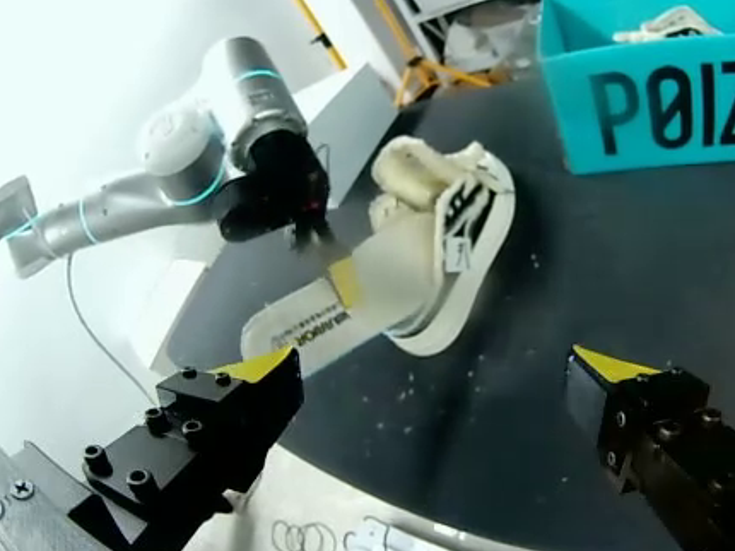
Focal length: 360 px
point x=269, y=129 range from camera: 34.3 centimeters
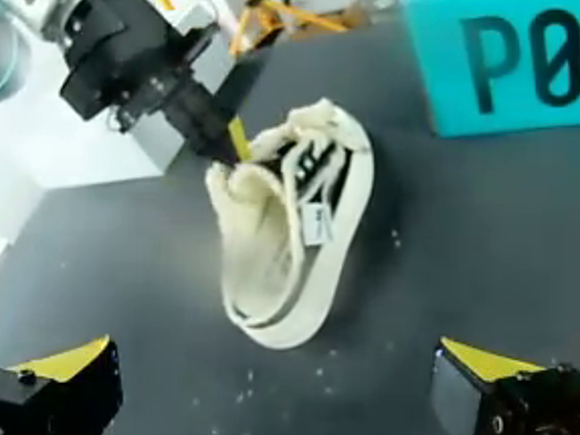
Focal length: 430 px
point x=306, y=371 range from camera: 32.1 centimeters
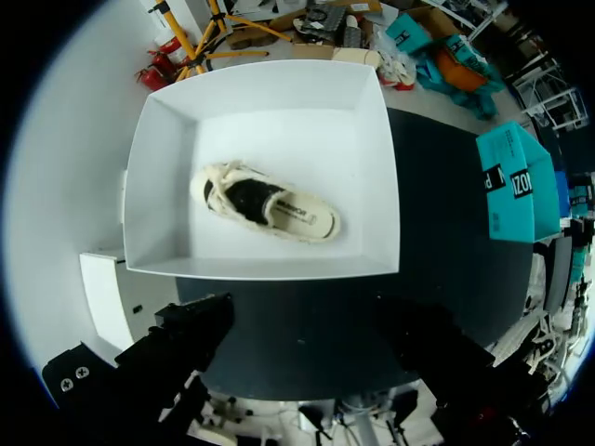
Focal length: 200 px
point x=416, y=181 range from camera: 34.7 centimeters
